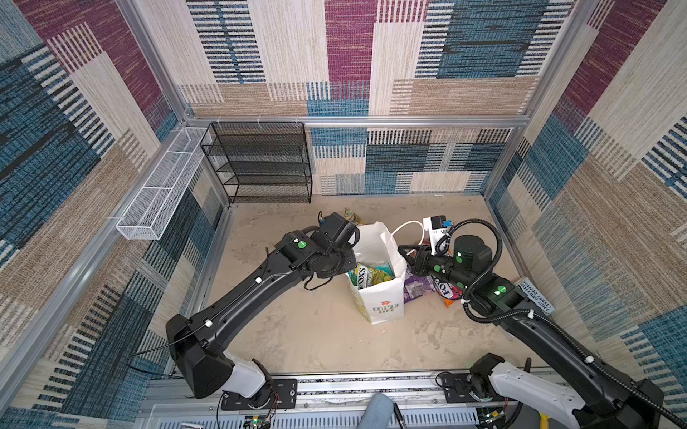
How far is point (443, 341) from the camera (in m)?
0.842
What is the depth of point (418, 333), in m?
0.854
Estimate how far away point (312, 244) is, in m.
0.497
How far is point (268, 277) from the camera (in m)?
0.458
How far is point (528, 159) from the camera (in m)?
1.001
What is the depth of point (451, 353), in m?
0.818
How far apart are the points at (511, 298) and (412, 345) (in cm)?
39.7
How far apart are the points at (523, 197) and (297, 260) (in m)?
0.961
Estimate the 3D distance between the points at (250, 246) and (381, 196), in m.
0.623
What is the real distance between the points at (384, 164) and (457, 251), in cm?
69.2
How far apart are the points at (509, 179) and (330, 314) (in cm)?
90.5
